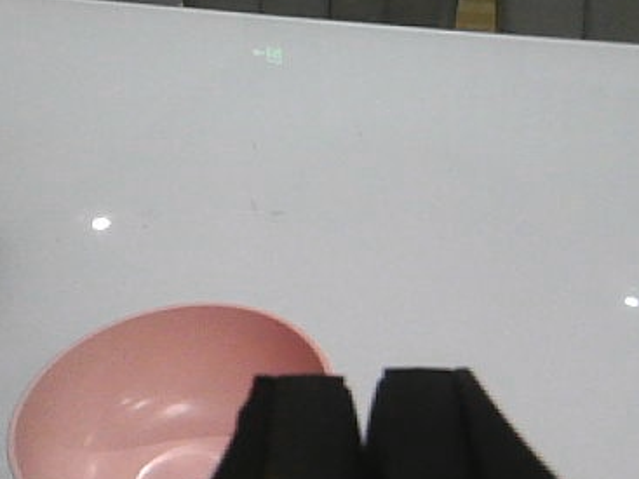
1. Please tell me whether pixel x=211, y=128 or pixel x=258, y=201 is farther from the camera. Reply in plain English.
Pixel x=211, y=128 is more distant.
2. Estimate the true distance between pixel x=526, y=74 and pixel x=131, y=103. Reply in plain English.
Approximately 0.364 meters.
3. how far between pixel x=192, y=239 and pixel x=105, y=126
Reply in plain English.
The distance is about 0.206 meters.
